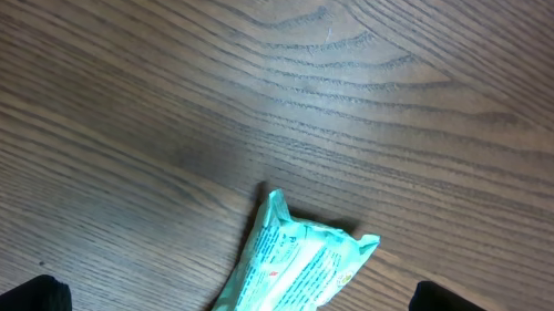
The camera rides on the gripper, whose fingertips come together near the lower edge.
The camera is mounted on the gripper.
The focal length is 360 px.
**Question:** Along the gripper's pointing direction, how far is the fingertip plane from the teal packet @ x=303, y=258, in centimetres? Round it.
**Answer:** 10 cm

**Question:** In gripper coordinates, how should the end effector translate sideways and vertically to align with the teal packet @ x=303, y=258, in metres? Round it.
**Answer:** Right 0.04 m, then down 0.07 m

